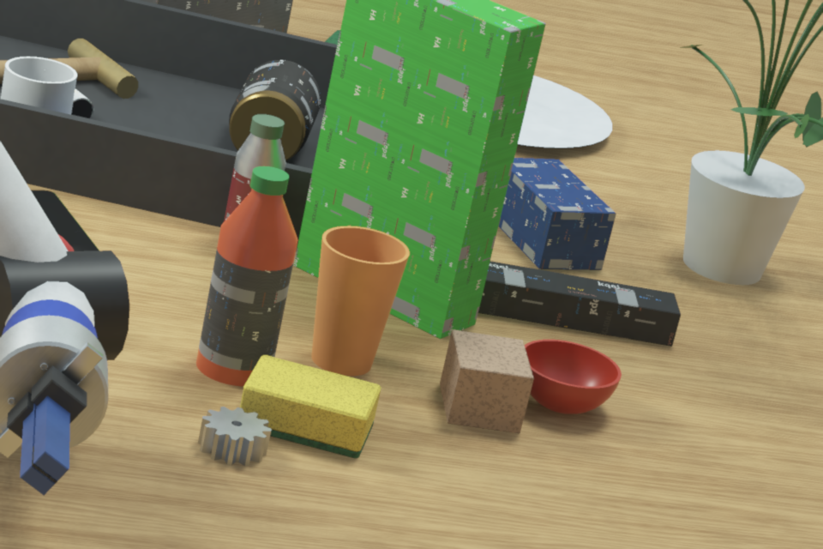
Quick one: is the bottle @ (x=249, y=282) under 0.033 meters wide? (Y/N)
Answer:
N
From the image, estimate how long the bottle @ (x=249, y=282) really is. [metres]
Answer:
I'd guess 0.19 meters.
